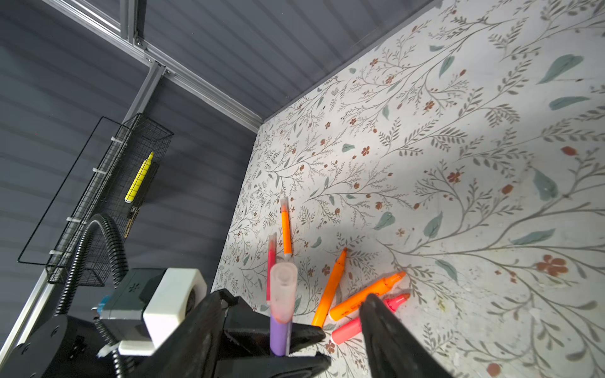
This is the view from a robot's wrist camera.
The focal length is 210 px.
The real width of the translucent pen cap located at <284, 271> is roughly 1.4 cm.
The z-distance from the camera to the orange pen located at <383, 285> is 25.8 cm.
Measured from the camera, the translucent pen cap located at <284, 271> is 11.9 cm away.
